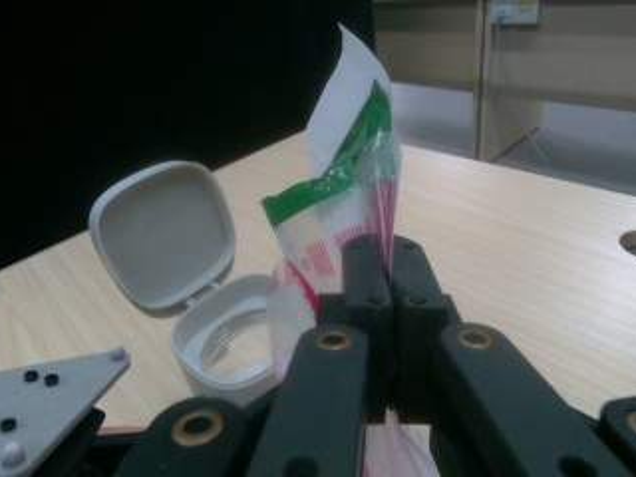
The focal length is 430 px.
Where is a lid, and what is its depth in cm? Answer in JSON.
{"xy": [159, 221], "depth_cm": 23.2}
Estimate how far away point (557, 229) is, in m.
0.432
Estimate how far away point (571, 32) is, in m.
1.448
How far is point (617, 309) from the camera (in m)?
0.338
